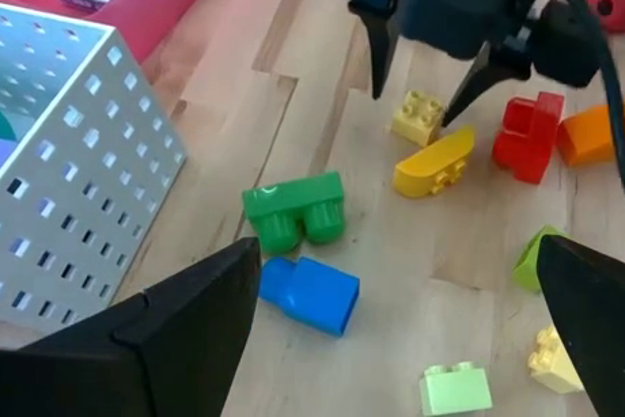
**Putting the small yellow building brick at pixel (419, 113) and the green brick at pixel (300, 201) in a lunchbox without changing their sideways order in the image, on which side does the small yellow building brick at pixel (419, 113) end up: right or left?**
right

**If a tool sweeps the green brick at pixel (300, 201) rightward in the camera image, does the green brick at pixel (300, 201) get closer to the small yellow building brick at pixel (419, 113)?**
yes

